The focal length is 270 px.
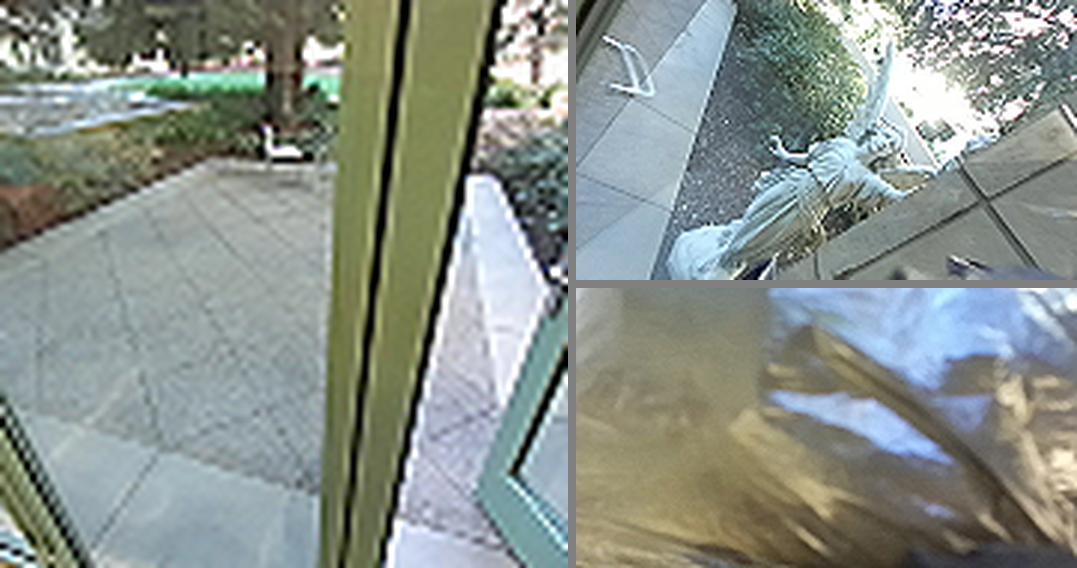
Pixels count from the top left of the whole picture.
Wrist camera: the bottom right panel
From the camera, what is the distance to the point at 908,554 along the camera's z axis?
0.817 feet

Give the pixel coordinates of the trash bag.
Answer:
(795, 474)

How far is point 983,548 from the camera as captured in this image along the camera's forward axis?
9.37 inches

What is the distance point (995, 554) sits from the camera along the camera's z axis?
0.720 ft

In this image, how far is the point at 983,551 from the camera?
0.231 m
